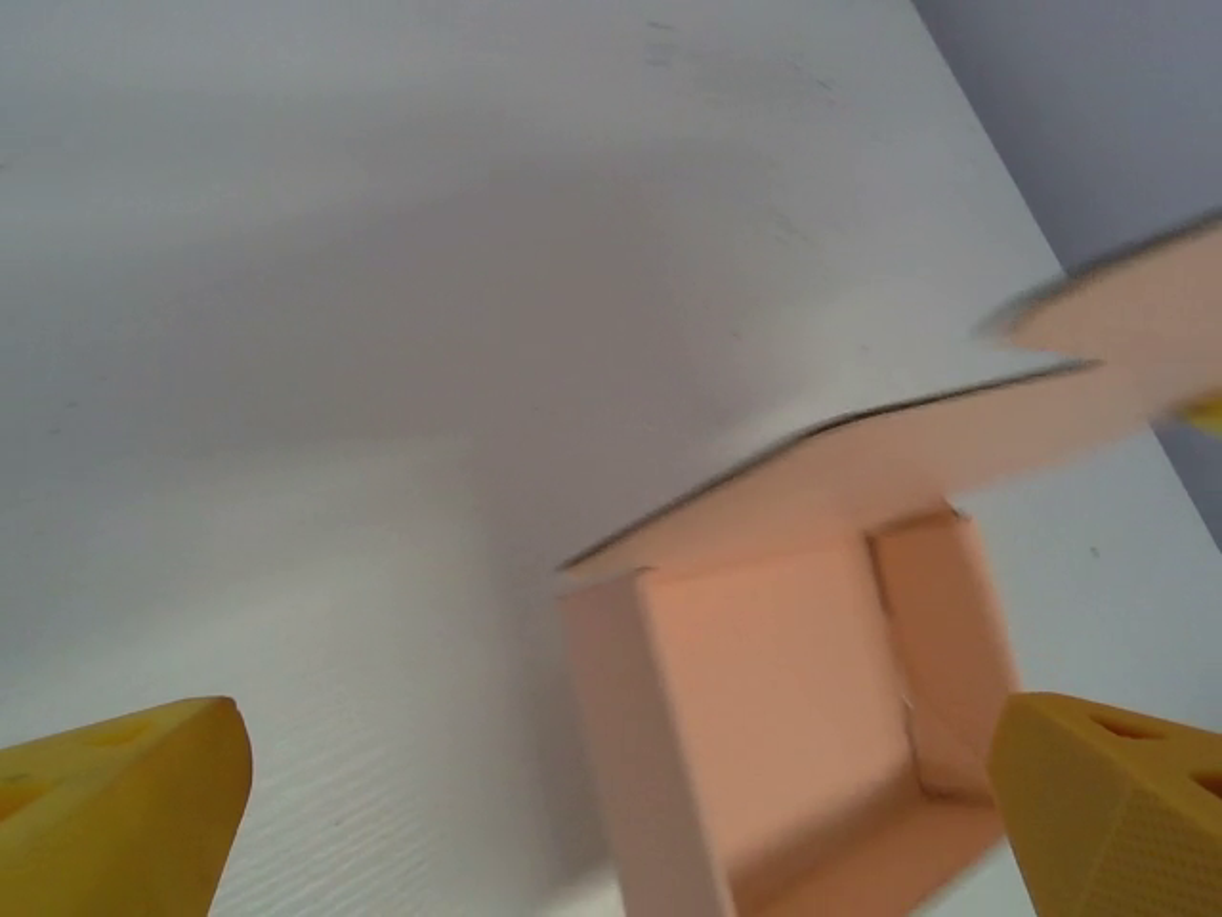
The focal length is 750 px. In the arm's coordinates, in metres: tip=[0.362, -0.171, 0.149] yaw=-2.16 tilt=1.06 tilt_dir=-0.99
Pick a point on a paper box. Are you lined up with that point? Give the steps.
Paper box: pixel (791, 654)
Where the gripper would land, going straight down: (317, 785)
Error right in the picture ≈ 0.129 m
Error up in the picture ≈ 0.043 m
Picture right, in the arm's axes = (cos(yaw), sin(yaw)) = (cos(-2.16), sin(-2.16)) = (-0.556, -0.831)
Picture up, in the arm's axes = (-sin(yaw), cos(yaw)) = (0.831, -0.556)
Move = error right × picture right + error up × picture up = 0.129 × (-0.556, -0.831) + 0.043 × (0.831, -0.556) = (-0.036, -0.131) m
Goal = tip + move = (0.362, -0.171) + (-0.036, -0.131) = (0.326, -0.302) m
Distance to move = √((-0.036)² + (-0.131)²) = 0.136 m
Lined up (within 0.02 m)? 0.136 ≥ 0.02, so no
